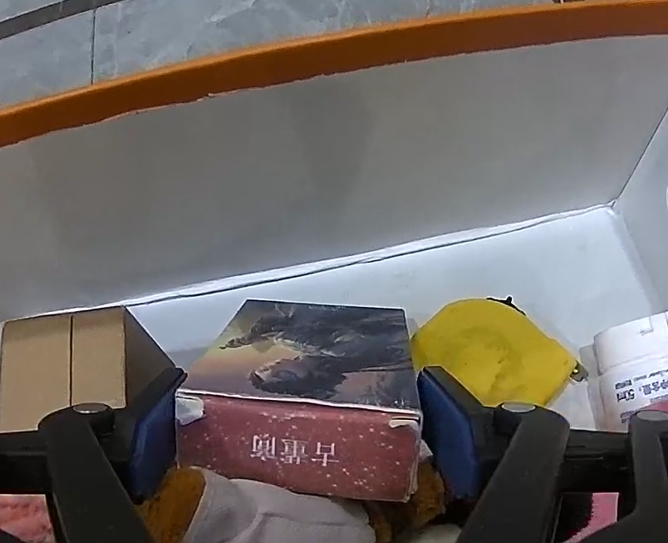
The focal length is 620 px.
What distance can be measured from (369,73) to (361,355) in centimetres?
7.0

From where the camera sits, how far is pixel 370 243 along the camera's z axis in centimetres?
23.4

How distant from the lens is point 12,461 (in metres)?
0.086

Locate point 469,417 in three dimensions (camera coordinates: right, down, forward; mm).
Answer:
(26, 28, 113)

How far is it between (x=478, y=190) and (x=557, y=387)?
74mm

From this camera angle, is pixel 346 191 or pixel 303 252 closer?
pixel 346 191

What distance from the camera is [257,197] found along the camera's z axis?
19.1 cm

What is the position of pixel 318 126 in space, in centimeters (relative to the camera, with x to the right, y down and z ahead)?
(-0.4, -3.9, 16.7)

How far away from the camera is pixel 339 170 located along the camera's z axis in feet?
0.613

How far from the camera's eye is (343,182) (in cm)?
19.4

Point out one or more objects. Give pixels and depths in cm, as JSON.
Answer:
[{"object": "orange-rimmed white box", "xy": [222, 70], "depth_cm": 14.2}, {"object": "brown carton", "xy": [64, 369], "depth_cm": 16.5}, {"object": "white bottle", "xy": [662, 369], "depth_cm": 18.6}, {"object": "yellow round case", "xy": [488, 352], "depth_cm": 20.0}]

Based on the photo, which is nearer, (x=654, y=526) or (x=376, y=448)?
(x=654, y=526)

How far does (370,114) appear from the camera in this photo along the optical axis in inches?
6.54

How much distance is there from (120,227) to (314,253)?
73 mm

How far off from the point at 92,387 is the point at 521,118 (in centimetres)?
14.9

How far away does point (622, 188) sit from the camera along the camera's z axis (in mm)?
234

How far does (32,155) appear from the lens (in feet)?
0.494

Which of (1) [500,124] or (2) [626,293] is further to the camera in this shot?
(2) [626,293]
